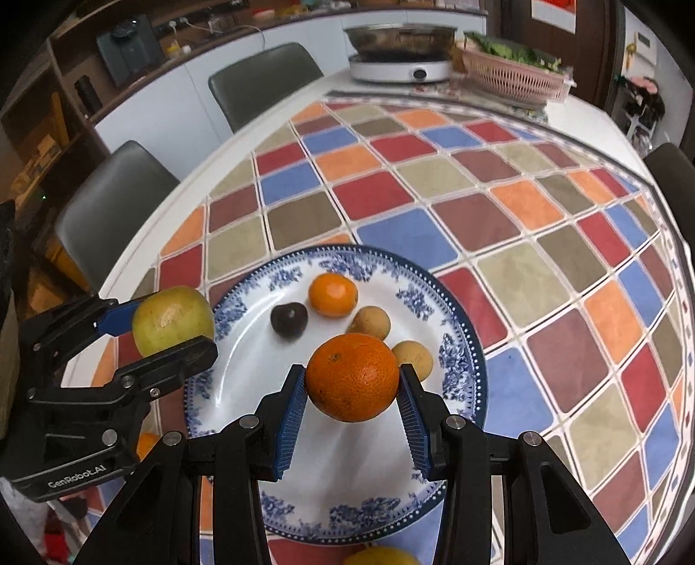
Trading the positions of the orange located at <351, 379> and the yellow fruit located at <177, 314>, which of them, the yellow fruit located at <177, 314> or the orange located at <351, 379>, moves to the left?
The orange.
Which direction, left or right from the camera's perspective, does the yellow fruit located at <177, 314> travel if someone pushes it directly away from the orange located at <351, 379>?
Left.
